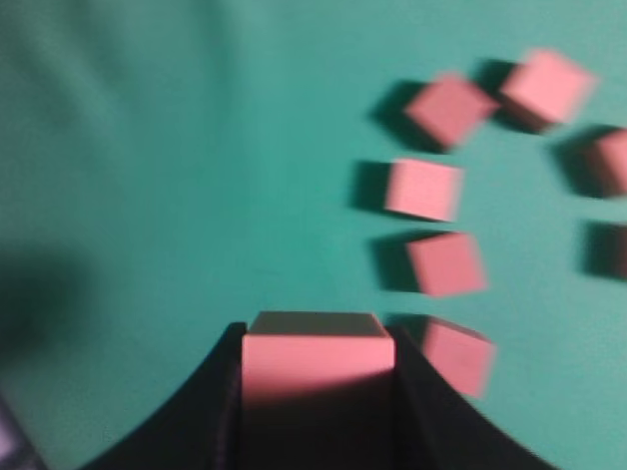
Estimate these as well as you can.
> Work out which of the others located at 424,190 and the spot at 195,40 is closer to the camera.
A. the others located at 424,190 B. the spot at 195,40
A
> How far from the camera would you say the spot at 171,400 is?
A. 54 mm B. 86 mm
B
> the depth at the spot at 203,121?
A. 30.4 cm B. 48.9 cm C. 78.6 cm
A
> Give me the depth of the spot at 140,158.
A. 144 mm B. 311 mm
B
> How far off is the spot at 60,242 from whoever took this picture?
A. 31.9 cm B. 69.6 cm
A
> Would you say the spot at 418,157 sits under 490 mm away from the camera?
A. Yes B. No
A
